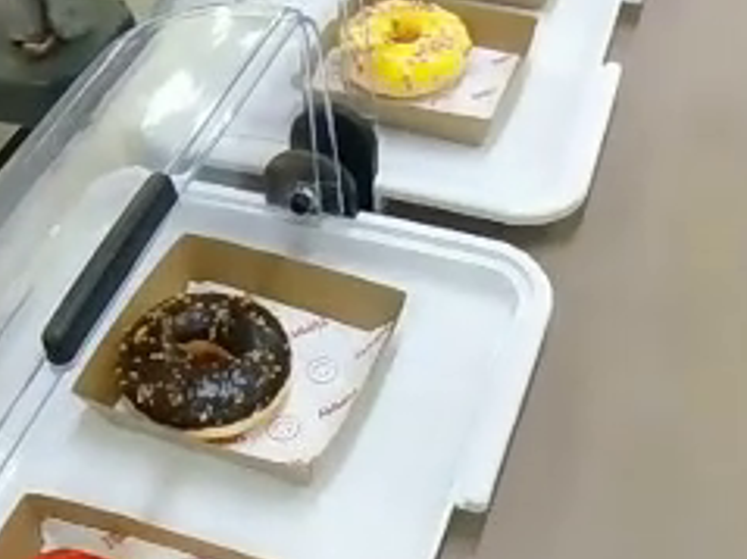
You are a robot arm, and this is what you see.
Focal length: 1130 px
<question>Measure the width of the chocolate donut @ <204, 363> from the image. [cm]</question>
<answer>My estimate is 9.1 centimeters.</answer>
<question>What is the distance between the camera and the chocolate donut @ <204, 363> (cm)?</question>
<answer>59.5 centimeters, roughly.</answer>
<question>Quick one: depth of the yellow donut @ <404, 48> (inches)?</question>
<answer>Depth: 29.6 inches.</answer>
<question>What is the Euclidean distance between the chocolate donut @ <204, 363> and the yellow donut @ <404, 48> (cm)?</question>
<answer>About 30.6 centimeters apart.</answer>
